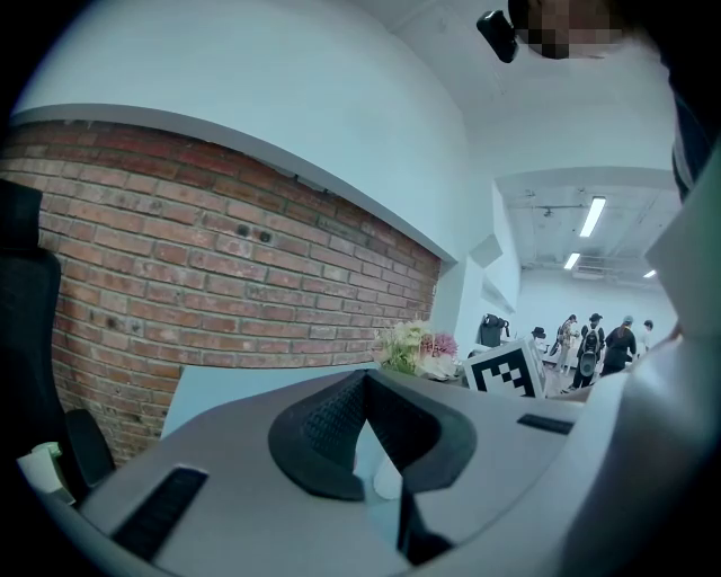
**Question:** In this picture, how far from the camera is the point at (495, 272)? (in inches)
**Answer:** 68.0 in

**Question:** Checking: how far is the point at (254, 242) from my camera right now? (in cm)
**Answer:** 47.0 cm

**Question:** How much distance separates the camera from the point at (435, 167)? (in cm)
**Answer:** 81.0 cm

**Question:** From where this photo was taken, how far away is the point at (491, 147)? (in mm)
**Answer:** 979 mm

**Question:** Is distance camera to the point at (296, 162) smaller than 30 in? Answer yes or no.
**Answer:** yes

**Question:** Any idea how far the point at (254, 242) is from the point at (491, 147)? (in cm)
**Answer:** 181.7 cm

